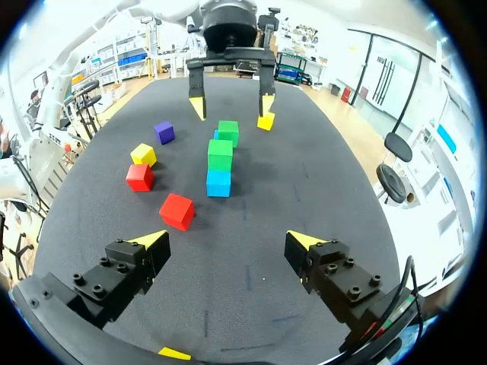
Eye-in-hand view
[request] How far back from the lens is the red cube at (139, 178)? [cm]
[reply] 19.1 centimetres
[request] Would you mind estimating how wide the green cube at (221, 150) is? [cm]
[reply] 2.9 centimetres
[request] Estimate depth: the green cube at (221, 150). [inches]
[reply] 7.6 inches
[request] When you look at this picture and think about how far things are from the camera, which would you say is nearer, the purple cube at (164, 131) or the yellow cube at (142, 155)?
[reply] the yellow cube
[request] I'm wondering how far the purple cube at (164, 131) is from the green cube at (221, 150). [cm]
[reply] 14.4 centimetres
